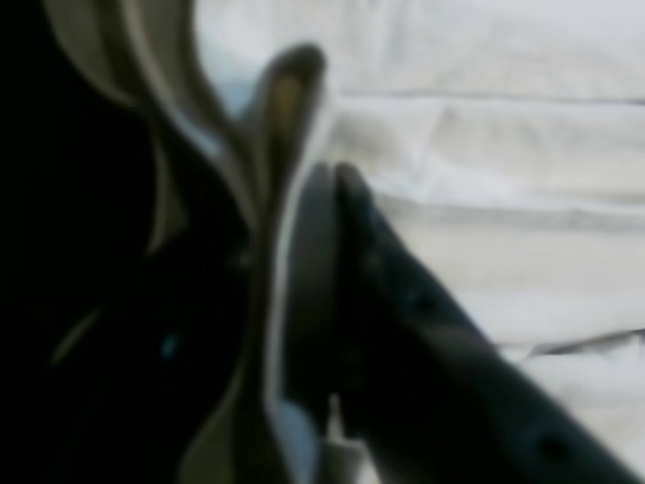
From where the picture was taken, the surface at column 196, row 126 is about 10.2 cm away.
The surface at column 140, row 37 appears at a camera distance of 9.9 cm.
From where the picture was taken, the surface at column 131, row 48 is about 9.9 cm away.
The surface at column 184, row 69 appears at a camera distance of 10.1 cm.
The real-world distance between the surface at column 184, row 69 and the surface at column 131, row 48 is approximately 0.9 cm.
